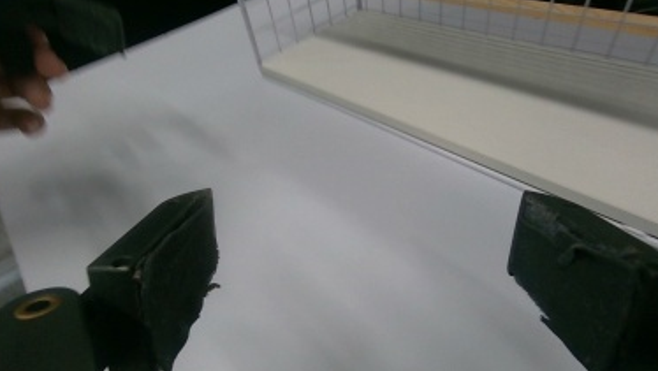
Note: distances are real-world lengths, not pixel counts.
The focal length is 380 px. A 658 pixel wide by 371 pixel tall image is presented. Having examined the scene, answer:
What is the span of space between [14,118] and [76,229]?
83mm

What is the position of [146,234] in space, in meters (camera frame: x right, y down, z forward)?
(-0.034, 0.009, 0.071)

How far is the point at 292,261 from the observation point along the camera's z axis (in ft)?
0.740

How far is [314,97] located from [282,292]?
19.9 cm

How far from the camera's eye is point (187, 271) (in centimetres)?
7.7

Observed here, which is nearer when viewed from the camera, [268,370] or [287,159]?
[268,370]

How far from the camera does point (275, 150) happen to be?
12.11 inches

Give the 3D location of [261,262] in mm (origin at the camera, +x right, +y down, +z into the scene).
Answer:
(-41, 46, 228)

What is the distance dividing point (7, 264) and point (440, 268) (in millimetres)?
1386

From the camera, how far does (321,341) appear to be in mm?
187

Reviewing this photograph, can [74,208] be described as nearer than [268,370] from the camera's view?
No

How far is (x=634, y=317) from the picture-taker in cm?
6.1

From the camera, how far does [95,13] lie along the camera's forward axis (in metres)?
0.209

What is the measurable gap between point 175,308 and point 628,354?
0.263ft

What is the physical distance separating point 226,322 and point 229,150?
6.16 inches

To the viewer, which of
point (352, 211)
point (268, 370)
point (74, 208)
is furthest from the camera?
point (74, 208)

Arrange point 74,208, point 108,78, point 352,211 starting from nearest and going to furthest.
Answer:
point 352,211, point 74,208, point 108,78

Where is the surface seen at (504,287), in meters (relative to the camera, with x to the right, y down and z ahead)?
(0.089, 0.052, 0.194)

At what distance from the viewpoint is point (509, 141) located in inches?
9.94

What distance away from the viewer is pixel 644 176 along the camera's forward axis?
0.214m

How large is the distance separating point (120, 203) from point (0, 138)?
221 millimetres

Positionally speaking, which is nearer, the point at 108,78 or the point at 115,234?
the point at 115,234

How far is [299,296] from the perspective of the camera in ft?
0.682
